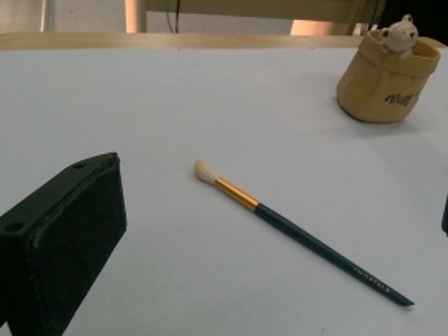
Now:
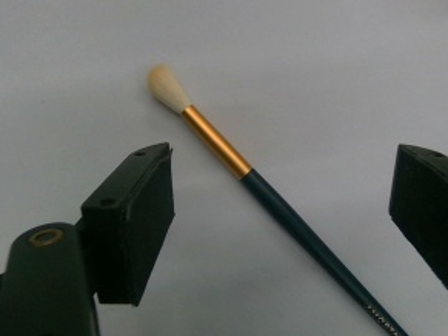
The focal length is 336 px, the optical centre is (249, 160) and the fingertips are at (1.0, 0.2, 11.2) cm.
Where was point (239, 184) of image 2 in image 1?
[253, 214]
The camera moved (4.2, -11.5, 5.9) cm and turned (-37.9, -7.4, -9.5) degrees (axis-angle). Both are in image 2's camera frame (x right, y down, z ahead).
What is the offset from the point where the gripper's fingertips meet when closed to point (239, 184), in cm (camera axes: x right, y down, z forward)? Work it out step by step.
In image 1: (253, 214)
Lens distortion: small
Corrected for the turn = (253, 214) rotated by (37.9, 7.4, 9.5) degrees = (312, -20)
Shift in y = -20 - 184 = -204 px
Pixels from centre = -20 - 160 = -180 px
Depth = (focal length * move down - pixels from centre * move ahead) / shift = (336 * (-11.5) - (-180) * 5.9) / (-204) = (-3864 - (-1062)) / (-204) = -2802 / (-204) = 13.7 cm
Right of the camera = (x - centre x) * depth / focal length = (239 - 249) * 13.7 / 336 = -0.4 cm
Down from the camera = (y - centre y) * depth / focal length = (184 - 160) * 13.7 / 336 = 1.0 cm
Offset = (right, down, depth) - fingertips = (-0.4, 1.0, 13.7) - (1.0, 0.2, 11.2) = (-1.4, 0.8, 2.5) cm
If I closed now, would that point be between the fingertips? no
